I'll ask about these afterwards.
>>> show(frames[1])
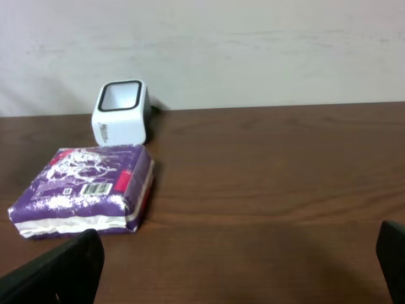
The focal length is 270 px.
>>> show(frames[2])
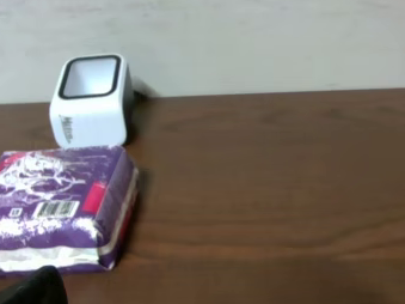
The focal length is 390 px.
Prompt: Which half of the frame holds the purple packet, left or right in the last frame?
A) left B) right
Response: A) left

